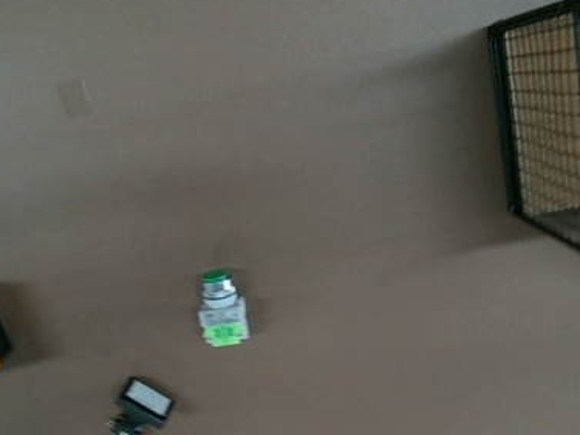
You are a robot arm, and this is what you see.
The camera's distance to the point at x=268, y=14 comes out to 49.9 cm.
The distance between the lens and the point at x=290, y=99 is 51.2 cm.
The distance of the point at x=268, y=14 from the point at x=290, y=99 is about 6.9 cm.
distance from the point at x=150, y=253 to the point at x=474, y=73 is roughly 31.6 cm
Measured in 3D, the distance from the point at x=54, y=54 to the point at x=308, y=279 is 29.1 cm.
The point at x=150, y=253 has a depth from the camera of 54.1 cm.
